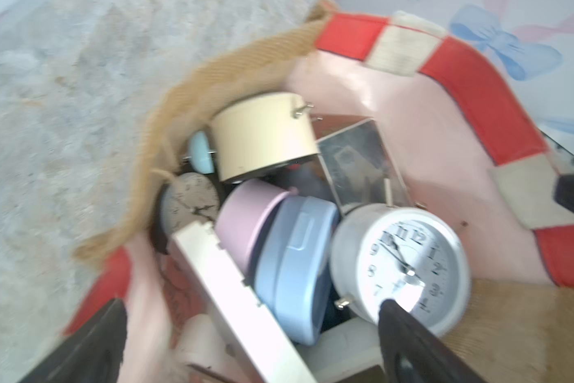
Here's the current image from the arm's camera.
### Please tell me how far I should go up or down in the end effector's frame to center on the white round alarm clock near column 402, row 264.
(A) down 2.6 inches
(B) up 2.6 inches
(A)

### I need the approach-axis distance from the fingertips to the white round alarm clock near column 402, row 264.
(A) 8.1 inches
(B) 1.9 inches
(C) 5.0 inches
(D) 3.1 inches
(D)

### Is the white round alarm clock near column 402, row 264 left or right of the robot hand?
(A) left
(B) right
(B)

